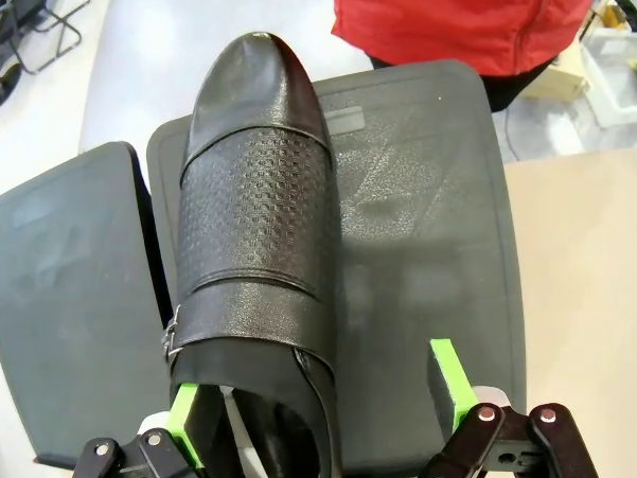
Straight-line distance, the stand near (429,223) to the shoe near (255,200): 10 cm.
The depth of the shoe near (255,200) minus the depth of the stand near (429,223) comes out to -6 cm.
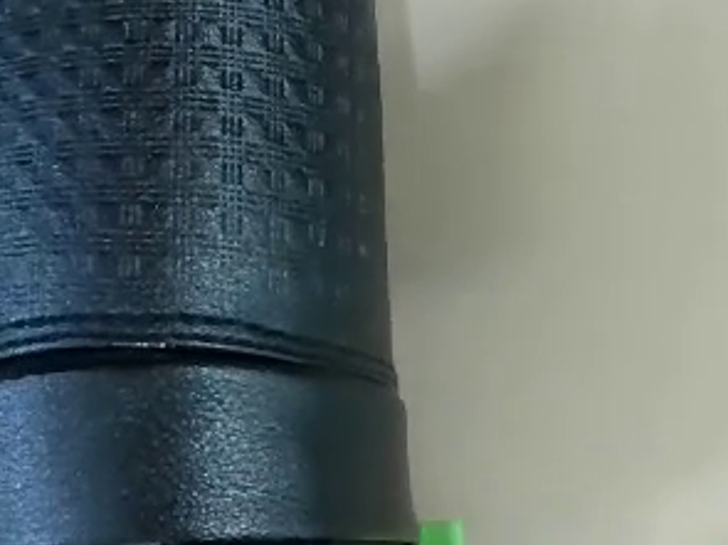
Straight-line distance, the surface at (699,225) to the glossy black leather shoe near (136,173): 12 cm.
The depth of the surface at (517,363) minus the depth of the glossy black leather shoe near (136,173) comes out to 8 cm.
